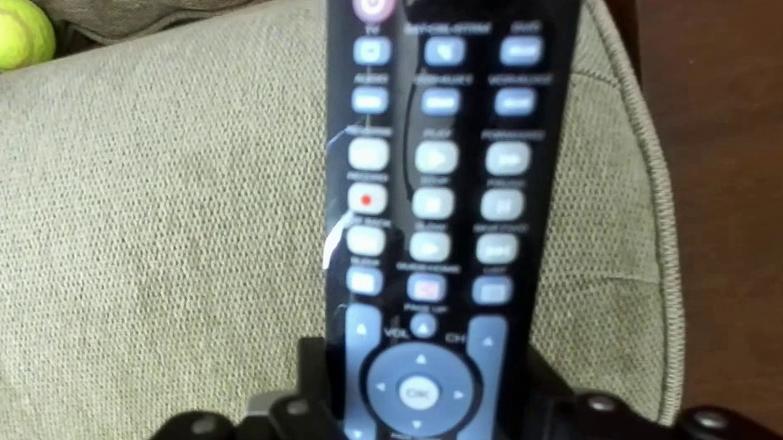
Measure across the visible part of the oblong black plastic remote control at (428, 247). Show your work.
Actual span ≈ 4.7 cm
Edges: (326, 246), (541, 250)
Apparent span = √((541 − 326)² + (250 − 246)²) = 215 px
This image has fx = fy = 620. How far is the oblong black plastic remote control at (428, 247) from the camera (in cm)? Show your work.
Depth = focal length × actual span ÷ apparent span = 620 × 4.7 ÷ 215 = 13.6 cm
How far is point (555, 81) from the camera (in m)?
0.120
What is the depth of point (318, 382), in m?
0.137
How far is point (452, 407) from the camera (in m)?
0.149
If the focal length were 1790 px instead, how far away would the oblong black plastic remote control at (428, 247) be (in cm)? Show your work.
Depth = focal length × actual span ÷ apparent span = 1790 × 4.7 ÷ 215 = 39.1 cm
